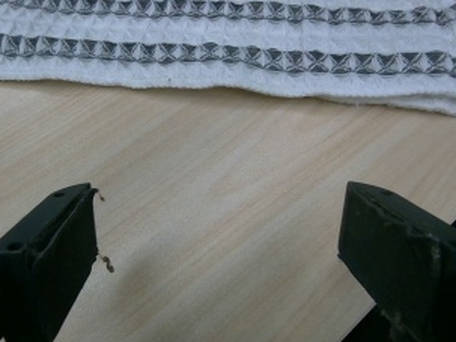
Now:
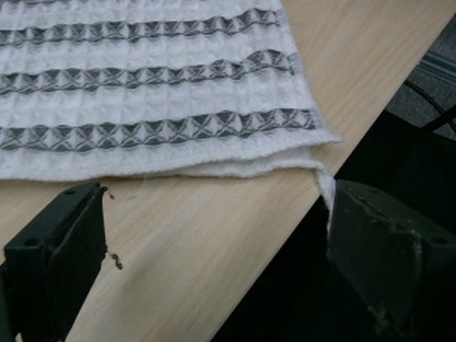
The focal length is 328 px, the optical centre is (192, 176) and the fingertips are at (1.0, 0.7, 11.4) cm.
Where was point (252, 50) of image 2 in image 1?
[454, 0]
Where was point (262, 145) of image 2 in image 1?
out of view
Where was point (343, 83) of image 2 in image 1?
out of view
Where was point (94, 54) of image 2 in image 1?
out of view
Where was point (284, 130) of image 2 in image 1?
out of view
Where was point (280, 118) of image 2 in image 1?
out of view
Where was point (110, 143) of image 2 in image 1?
[321, 69]
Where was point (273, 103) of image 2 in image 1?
out of view
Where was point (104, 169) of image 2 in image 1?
[319, 89]
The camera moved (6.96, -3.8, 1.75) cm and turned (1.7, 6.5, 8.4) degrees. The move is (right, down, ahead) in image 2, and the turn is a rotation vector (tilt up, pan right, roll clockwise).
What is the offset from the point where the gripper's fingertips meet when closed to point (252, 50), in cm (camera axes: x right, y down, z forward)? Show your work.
In image 1: (454, 0)
Lens distortion: small
Corrected for the turn = (454, 0) rotated by (-1.7, -6.5, -8.4) degrees = (370, -6)
Disparity in x = 370 - 252 = 118 px
Pixels from centre = 370 - 192 = 178 px
Depth = (focal length · move right - pixels from centre · move ahead) / disparity = (328 · 6.96 - 178 · 1.75) / 118 = (2282.88 - 311.5) / 118 = 1971.38 / 118 = 16.7 cm
Right of the camera = (x - centre x) · depth / focal length = (252 - 192) · 16.7 / 328 = 3.1 cm
Down from the camera = (y - centre y) · depth / focal length = (50 - 176) · 16.7 / 328 = -6.4 cm
Offset = (right, down, depth) - fingertips = (3.1, -6.4, 16.7) - (1.0, 0.7, 11.4) = (2.1, -7.1, 5.3) cm
If I closed now, would that point be between the fingertips? no
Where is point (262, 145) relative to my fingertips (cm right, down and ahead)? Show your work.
In image 1: out of view, so can't triangulate
Depth ≈ 13.5 cm
Right of the camera = (x - centre x) · depth / focal length = (262 - 192) · 13.5 / 328 = 2.9 cm
Down from the camera = (y - centre y) · depth / focal length = (145 - 176) · 13.5 / 328 = -1.3 cm
Offset = (right, down, depth) - fingertips = (2.9, -1.3, 13.5) - (1.0, 0.7, 11.4) = (1.9, -2.0, 2.1) cm
If I closed now, would that point be between the fingertips? no
